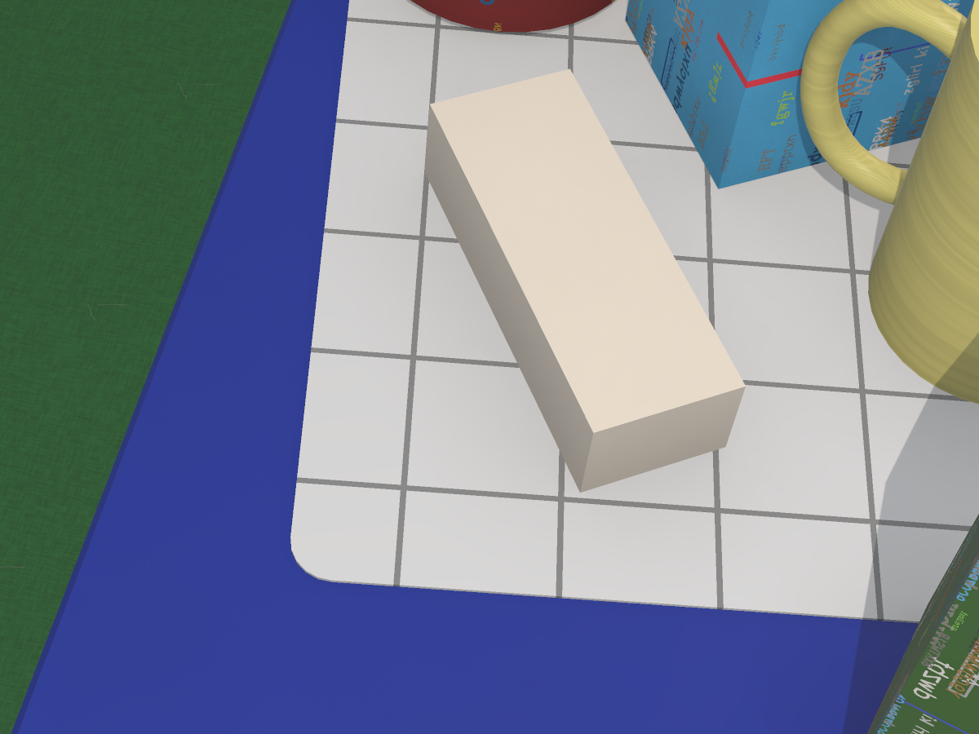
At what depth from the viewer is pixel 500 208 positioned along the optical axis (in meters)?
0.514

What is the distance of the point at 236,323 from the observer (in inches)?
20.60

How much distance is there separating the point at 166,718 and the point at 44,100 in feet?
3.834

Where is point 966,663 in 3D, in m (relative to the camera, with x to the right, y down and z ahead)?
(0.092, 0.057, 0.383)

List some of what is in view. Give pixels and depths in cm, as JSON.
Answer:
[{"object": "block", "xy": [580, 280], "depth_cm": 50.3}]

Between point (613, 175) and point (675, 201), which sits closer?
point (613, 175)

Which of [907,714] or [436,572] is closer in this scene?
[907,714]

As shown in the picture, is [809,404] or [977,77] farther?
[809,404]

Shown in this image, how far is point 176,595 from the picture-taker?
1.565 ft

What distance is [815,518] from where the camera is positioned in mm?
502

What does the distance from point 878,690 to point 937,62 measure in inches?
7.08

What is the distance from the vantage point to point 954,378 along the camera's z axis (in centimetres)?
52.1

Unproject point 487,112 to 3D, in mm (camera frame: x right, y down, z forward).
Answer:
(-1, -69, 532)

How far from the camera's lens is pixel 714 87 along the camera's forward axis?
1.784 feet

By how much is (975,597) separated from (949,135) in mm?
150

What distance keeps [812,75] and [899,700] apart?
182mm

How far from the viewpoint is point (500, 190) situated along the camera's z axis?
517 mm

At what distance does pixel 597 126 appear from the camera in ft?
1.746
